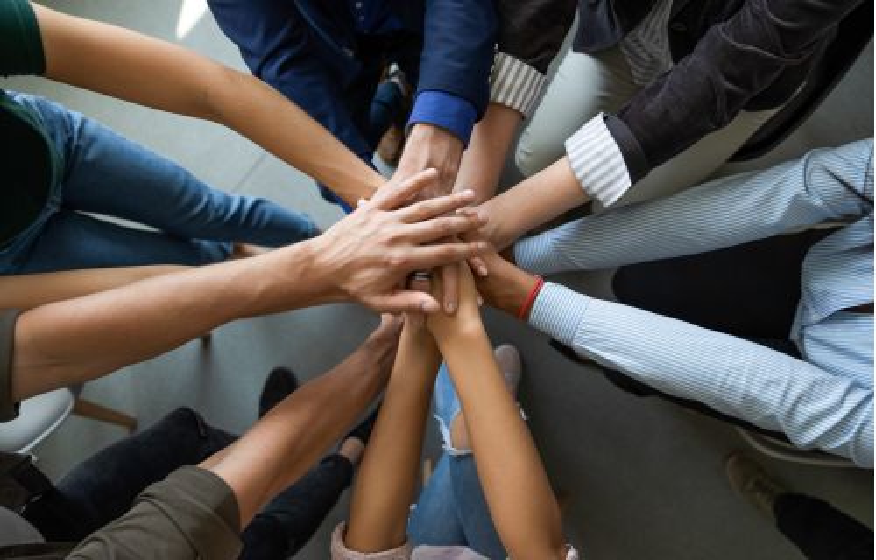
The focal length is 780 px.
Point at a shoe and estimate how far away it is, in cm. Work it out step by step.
Location: (752, 482)
Edge pixels: (727, 457), (775, 503)
Size in the image = sqrt((775 - 727)^2 + (503 - 457)^2) = 66 px
Actual size: about 17.0 cm
Distance from the camera = focal length * actual size / size in the image = 780 * 17.0 / 66 = 200.9 cm
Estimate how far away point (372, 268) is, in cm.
149.9
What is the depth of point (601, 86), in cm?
184.8
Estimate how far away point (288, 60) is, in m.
1.638
